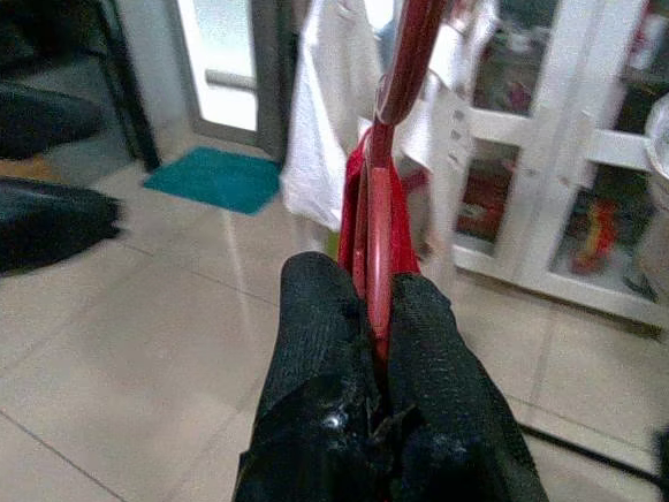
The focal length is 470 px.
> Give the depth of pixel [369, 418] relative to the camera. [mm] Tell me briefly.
The camera is 61mm from pixel [369, 418].
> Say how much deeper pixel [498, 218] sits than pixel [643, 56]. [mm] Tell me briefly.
The gap is 311mm.
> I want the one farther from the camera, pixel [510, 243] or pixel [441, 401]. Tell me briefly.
Pixel [510, 243], it's more distant.
